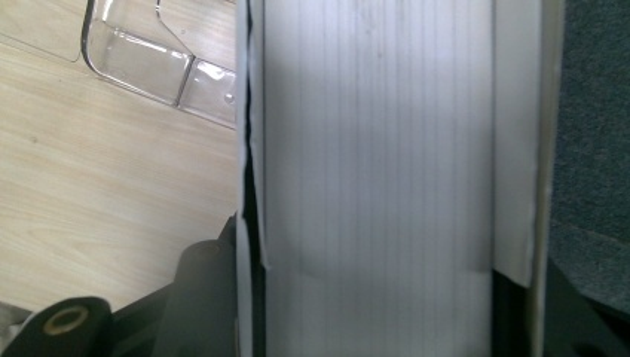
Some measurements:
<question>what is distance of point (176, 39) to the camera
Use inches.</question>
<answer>Its depth is about 10.8 inches.</answer>
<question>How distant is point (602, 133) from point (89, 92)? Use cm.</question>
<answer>It's about 126.2 centimeters.</answer>
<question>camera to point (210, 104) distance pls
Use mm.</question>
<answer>Looks like 278 millimeters.</answer>
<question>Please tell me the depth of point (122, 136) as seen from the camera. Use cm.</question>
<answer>Somewhere near 28.1 centimeters.</answer>
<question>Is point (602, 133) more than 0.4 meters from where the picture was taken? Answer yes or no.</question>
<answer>Yes.</answer>
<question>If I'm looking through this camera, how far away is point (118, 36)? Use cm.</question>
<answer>The camera is 27.3 centimeters from point (118, 36).</answer>
